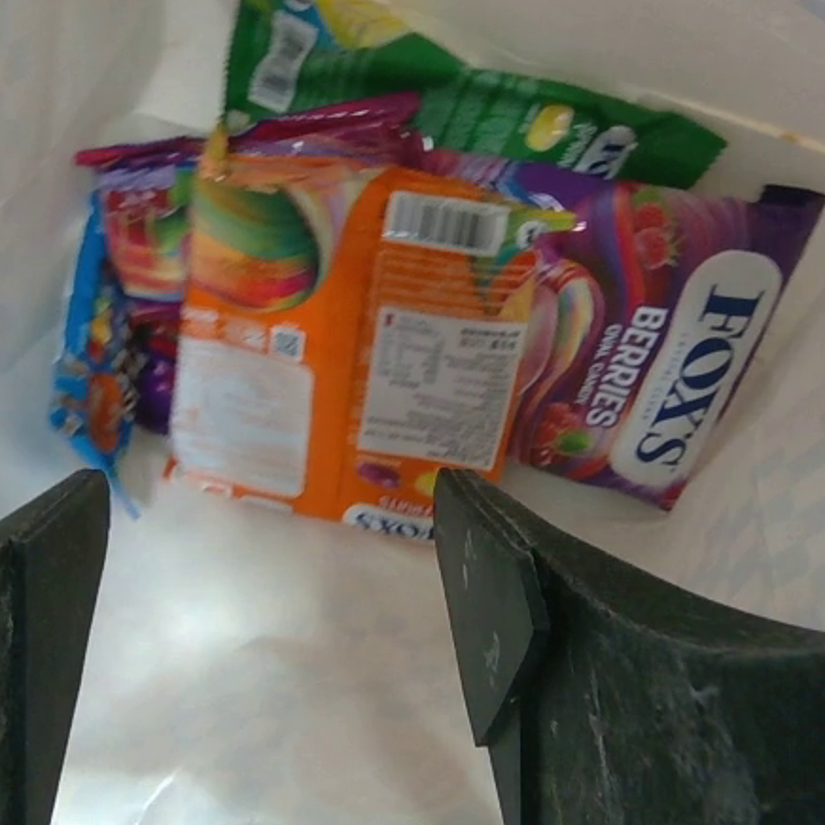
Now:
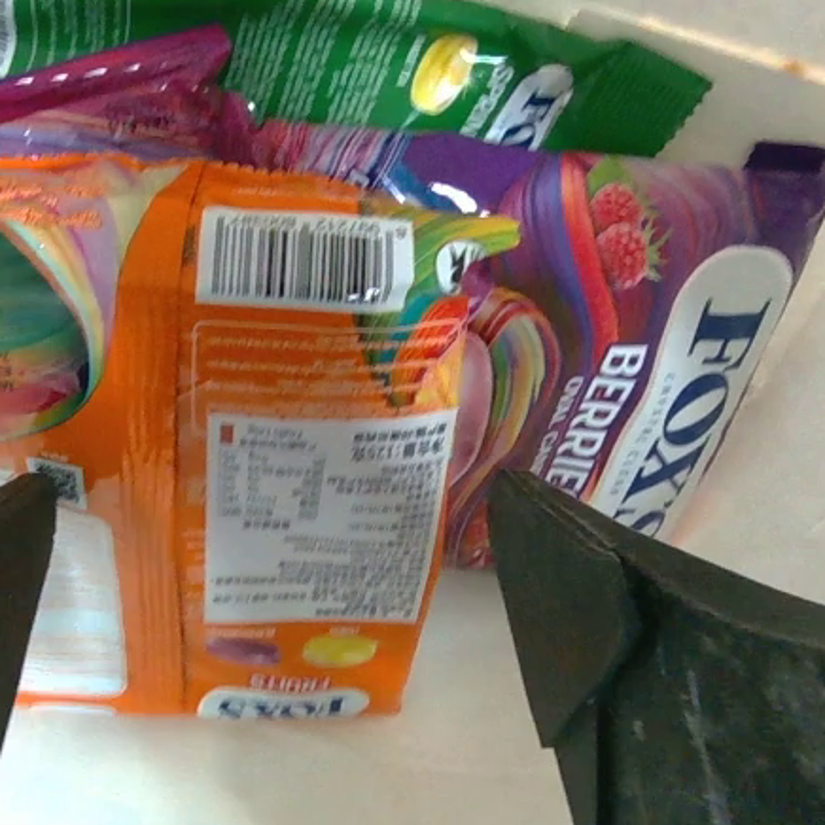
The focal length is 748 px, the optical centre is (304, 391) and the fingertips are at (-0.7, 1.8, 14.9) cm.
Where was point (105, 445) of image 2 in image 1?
[319, 320]
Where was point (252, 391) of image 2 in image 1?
[407, 294]
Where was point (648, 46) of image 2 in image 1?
[687, 117]
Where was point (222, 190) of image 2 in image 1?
[405, 182]
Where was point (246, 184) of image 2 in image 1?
[419, 181]
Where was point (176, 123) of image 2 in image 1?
[381, 146]
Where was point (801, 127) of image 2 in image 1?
[798, 177]
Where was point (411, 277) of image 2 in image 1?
[503, 237]
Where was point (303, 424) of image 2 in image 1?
[433, 318]
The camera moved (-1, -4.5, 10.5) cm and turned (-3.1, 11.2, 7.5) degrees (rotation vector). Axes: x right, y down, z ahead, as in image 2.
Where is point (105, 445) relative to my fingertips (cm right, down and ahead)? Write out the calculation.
In image 1: (319, 320)
Lens distortion: small
Without the rotation = (319, 320) rotated by (3.1, -11.2, -7.5) degrees = (159, 286)
Disparity in y = 286 - 445 = -159 px
Pixels from centre = 286 - 391 = -105 px
Depth = (focal length * move down - pixels from centre * move ahead) / disparity = (748 * (-4.5) - (-105) * 10.5) / (-159) = (-3366 - (-1102.5)) / (-159) = -2263.5 / (-159) = 14.2 cm
Right of the camera = (x - centre x) * depth / focal length = (105 - 304) * 14.2 / 748 = -3.8 cm
Down from the camera = (y - centre y) * depth / focal length = (445 - 391) * 14.2 / 748 = 1.0 cm
Offset = (right, down, depth) - fingertips = (-3.8, 1.0, 14.2) - (-0.7, 1.8, 14.9) = (-3.1, -0.8, -0.7) cm
Would closing now pinch that exact spot? maybe
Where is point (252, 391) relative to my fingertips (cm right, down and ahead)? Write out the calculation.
In image 1: (407, 294)
Lens distortion: small
Without the rotation = (407, 294) rotated by (3.1, -11.2, -7.5) degrees = (244, 250)
Disparity in y = 250 - 391 = -141 px
Pixels from centre = 250 - 391 = -141 px
Depth = (focal length * move down - pixels from centre * move ahead) / disparity = (748 * (-4.5) - (-141) * 10.5) / (-141) = (-3366 - (-1480.5)) / (-141) = -1885.5 / (-141) = 13.4 cm
Right of the camera = (x - centre x) * depth / focal length = (252 - 304) * 13.4 / 748 = -0.9 cm
Down from the camera = (y - centre y) * depth / focal length = (391 - 391) * 13.4 / 748 = 0.0 cm
Offset = (right, down, depth) - fingertips = (-0.9, 0.0, 13.4) - (-0.7, 1.8, 14.9) = (-0.2, -1.8, -1.5) cm
Would closing now pinch that exact spot? no
